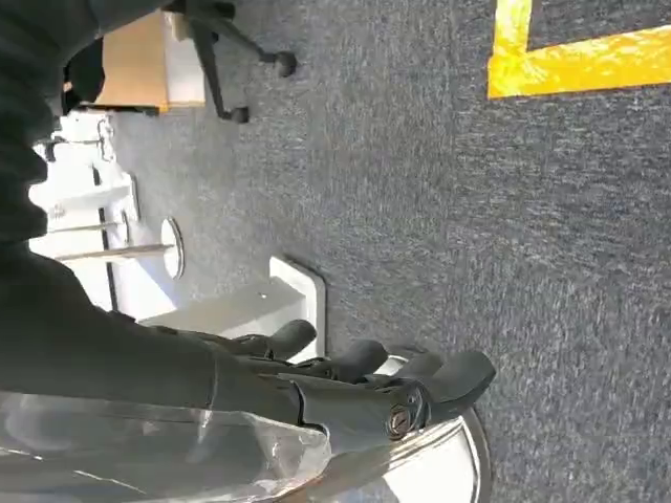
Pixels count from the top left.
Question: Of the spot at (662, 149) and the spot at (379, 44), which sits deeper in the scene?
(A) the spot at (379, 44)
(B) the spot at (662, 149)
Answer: (A) the spot at (379, 44)

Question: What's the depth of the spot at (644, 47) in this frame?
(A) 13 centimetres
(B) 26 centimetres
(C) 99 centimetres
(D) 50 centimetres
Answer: (D) 50 centimetres

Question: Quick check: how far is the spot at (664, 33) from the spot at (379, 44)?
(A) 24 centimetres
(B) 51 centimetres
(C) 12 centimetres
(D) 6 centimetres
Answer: (B) 51 centimetres

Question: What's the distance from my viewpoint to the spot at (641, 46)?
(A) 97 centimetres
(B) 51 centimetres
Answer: (B) 51 centimetres

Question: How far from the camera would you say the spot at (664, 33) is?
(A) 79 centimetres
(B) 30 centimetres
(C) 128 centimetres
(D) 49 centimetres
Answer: (D) 49 centimetres

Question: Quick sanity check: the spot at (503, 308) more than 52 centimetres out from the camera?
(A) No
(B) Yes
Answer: (B) Yes

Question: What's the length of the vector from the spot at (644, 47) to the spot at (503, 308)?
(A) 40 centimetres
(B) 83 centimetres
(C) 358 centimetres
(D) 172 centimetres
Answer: (A) 40 centimetres

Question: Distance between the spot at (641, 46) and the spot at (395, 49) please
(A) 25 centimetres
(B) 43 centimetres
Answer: (B) 43 centimetres

